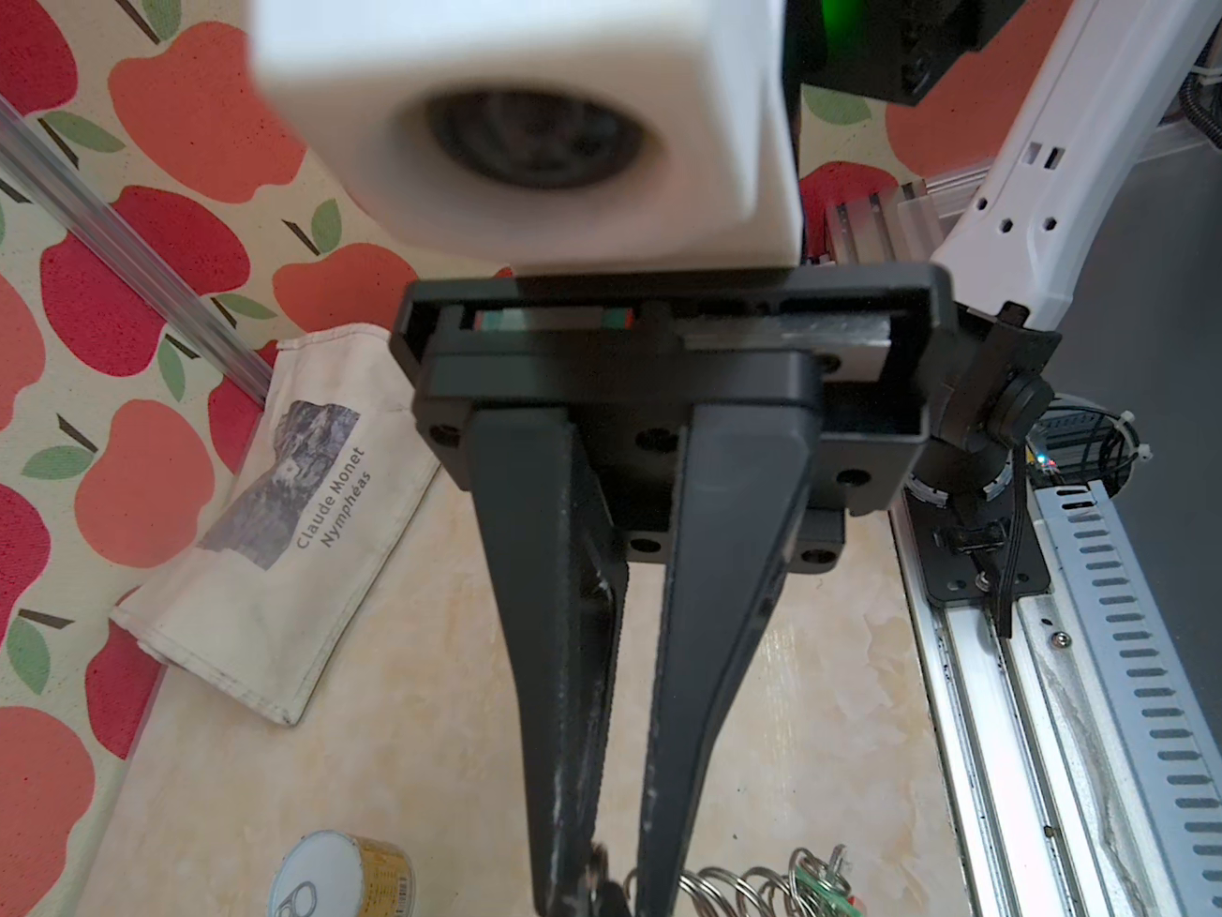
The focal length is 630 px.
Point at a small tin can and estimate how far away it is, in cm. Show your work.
Location: (341, 896)
Edge pixels: (272, 889), (410, 912)
Apparent size = sqrt((410 - 272)**2 + (912 - 889)**2) = 140 px
Physical size ~ 9.2 cm
Distance = focal length * physical size / apparent size = 630 * 9.2 / 140 = 41.4 cm
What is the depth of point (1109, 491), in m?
0.413
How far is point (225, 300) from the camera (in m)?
0.771
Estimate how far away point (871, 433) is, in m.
0.114
